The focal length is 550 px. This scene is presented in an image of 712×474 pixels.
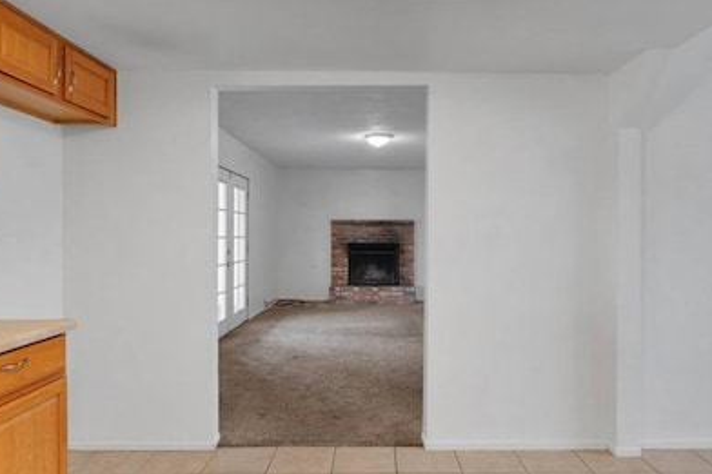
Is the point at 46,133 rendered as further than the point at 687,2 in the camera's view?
Yes

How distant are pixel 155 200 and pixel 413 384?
2463mm

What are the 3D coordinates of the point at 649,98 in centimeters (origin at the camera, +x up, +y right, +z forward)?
(73, 156, 288)

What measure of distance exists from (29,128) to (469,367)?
2683 millimetres

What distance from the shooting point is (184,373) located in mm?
3180

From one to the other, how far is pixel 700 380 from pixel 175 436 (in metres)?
3.02

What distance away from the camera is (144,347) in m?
3.19

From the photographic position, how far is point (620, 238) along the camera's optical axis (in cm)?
301

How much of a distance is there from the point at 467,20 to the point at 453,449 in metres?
2.28

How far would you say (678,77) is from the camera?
2810 millimetres

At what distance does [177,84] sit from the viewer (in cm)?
316

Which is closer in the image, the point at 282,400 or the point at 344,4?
the point at 344,4

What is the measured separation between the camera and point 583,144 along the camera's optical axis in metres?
3.12

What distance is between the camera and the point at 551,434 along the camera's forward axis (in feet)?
10.3

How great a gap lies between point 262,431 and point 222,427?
0.89ft

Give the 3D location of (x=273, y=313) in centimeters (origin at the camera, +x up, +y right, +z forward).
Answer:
(-112, -119, 813)

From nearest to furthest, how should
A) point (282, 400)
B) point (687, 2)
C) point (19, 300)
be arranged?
point (687, 2)
point (19, 300)
point (282, 400)

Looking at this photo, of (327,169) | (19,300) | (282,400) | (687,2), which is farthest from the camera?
(327,169)

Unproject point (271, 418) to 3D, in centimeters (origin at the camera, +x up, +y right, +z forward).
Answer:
(-119, -55, 365)

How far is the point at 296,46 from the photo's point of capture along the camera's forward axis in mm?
2710

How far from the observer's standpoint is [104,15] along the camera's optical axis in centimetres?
235

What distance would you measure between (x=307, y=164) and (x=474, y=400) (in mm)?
6107

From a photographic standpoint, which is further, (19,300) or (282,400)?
(282,400)
